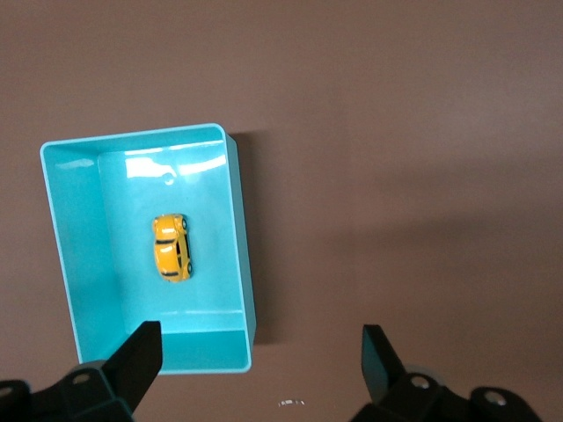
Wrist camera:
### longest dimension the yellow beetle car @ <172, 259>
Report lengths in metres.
Around 0.102 m, longest side.

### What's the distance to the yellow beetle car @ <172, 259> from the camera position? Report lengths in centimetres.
About 49.8 cm from the camera.

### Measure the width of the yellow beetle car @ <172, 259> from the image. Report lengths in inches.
Around 1.9 in, I'd say.

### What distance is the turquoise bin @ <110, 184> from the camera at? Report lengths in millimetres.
528 mm.

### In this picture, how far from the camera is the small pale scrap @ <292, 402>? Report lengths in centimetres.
Its depth is about 55.7 cm.

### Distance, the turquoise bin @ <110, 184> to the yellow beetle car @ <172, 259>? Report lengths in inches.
Straight line: 6.3 in.

